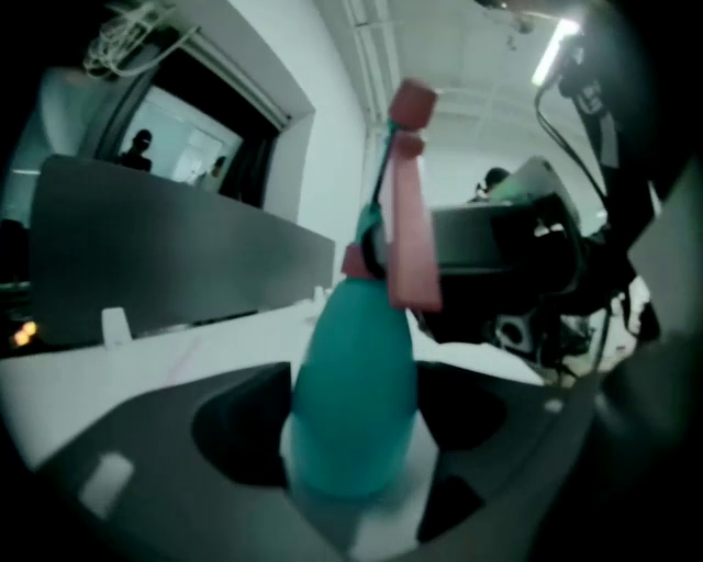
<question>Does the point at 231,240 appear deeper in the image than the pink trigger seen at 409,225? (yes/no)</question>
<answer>Yes.</answer>
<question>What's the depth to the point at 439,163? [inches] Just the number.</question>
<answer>66.0</answer>
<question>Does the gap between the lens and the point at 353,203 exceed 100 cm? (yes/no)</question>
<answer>Yes.</answer>
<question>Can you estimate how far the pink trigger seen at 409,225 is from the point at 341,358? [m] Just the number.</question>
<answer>0.054</answer>
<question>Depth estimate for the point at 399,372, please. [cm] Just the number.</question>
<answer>6.3</answer>
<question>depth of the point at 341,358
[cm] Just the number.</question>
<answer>6.2</answer>
